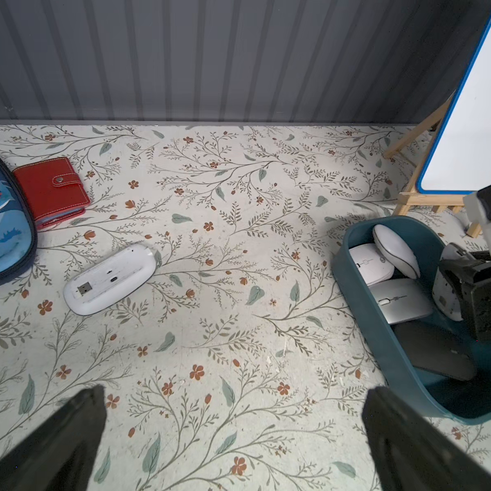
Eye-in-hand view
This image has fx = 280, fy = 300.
The storage box at pixel (472,401): move left or right to align with the gripper?
left

Straight-line distance from the fingertips of the gripper to the white mouse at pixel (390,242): greater than 20 cm? Answer yes or no.
Yes

If the storage box at pixel (472,401) were slid to the white mouse, which way would it move in the image, down or up?
up

